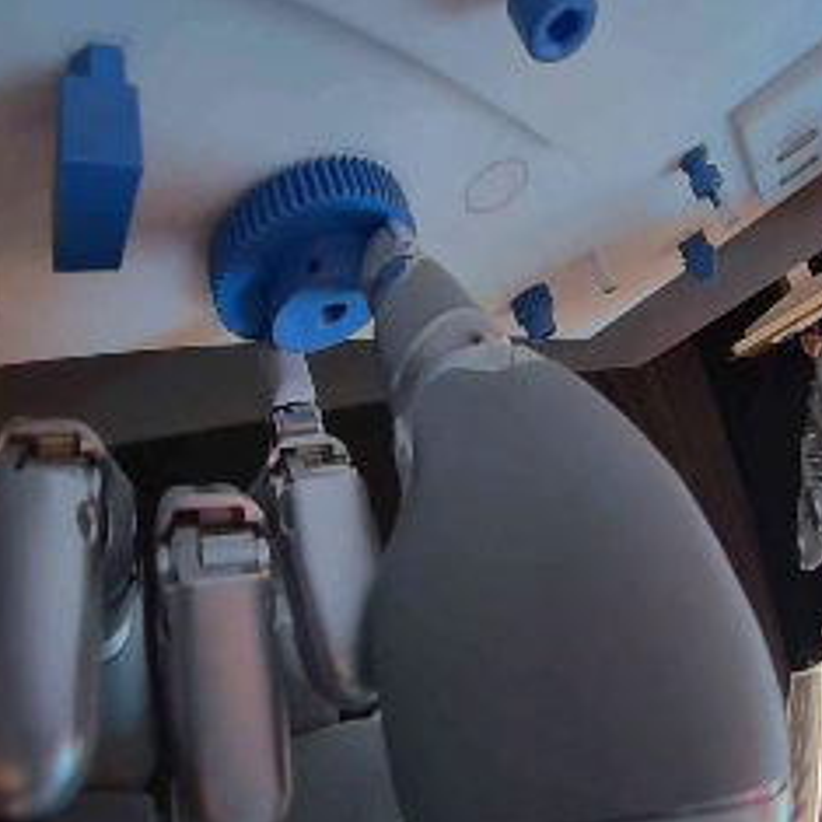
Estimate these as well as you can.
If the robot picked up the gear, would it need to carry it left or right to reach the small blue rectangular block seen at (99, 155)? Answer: Left.
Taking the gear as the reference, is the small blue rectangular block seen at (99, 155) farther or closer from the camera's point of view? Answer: Closer.
